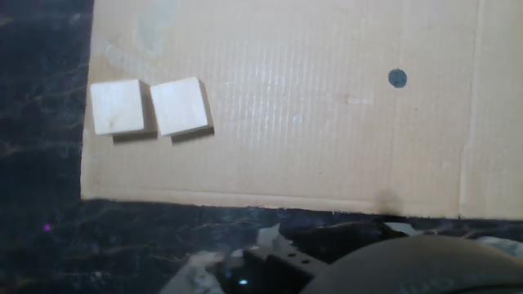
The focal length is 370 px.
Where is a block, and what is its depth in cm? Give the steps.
Position in the image: (120, 98)
Opposite edges: (120, 80), (125, 133)
Size in pixels = √((125 − 120)² + (133 − 80)²) = 53 px
Real size ≈ 5.8 cm
Depth = focal length × real size ÷ size in pixels = 370 × 5.8 ÷ 53 = 40.5 cm
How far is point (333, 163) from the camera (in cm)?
42.3
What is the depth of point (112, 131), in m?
0.375
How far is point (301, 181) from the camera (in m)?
0.422
